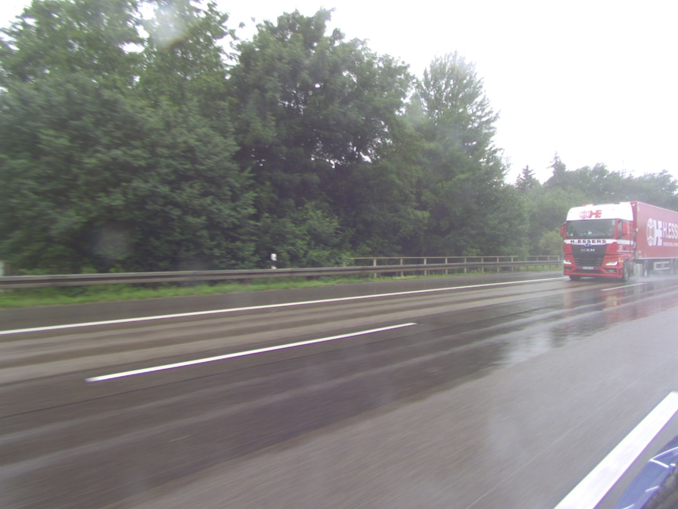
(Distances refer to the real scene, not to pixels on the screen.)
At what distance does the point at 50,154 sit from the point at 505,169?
36256 mm

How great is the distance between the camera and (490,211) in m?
33.4

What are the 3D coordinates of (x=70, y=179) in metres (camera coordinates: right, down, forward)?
(-8.58, -2.31, 13.20)

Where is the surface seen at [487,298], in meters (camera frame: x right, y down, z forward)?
(4.49, 1.27, 13.10)

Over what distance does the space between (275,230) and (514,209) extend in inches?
778

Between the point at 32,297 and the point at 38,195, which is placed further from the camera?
the point at 38,195

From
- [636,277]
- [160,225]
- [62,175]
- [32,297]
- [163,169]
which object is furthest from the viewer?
[636,277]

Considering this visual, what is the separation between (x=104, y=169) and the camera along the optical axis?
15.0m

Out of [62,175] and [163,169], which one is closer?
[62,175]

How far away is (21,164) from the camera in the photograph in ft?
39.6

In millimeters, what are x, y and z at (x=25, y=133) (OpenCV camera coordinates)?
(-9685, -3593, 12733)

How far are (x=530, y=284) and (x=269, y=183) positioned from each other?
13.0 meters

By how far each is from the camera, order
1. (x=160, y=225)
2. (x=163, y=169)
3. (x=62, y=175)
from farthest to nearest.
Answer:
(x=160, y=225)
(x=163, y=169)
(x=62, y=175)

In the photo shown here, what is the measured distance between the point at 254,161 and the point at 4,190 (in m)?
10.5

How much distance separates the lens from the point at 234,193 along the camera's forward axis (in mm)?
19882

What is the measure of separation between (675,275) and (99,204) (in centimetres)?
2893

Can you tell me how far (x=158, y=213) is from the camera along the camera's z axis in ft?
51.8

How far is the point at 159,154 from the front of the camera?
15.0 m

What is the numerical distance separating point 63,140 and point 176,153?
4131 mm

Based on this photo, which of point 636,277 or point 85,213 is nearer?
point 85,213

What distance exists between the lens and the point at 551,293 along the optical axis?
15.1m

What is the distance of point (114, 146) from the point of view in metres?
15.3

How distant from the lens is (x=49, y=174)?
13532 millimetres
